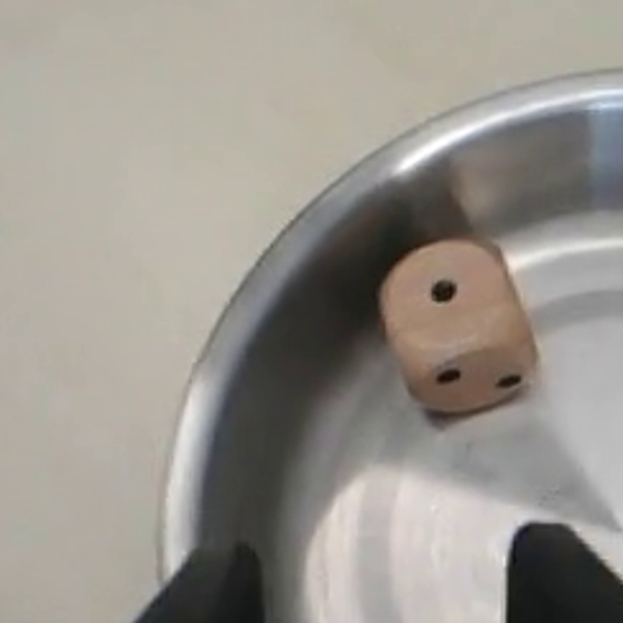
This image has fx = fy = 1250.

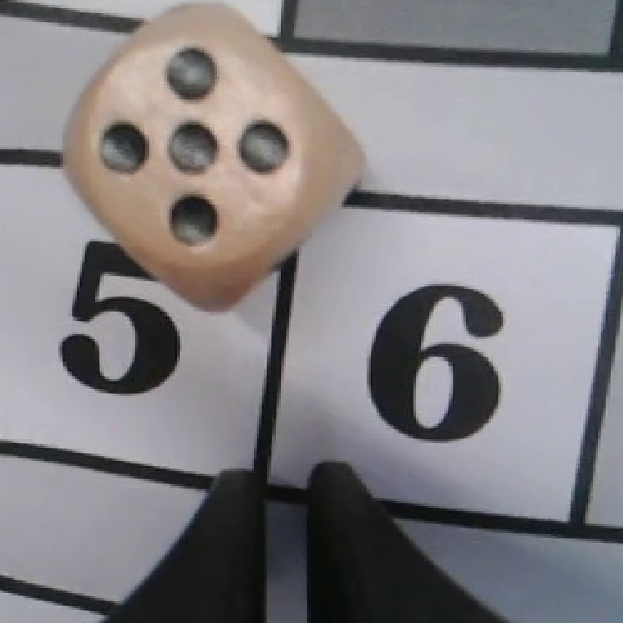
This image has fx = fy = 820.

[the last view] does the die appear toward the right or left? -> Left.
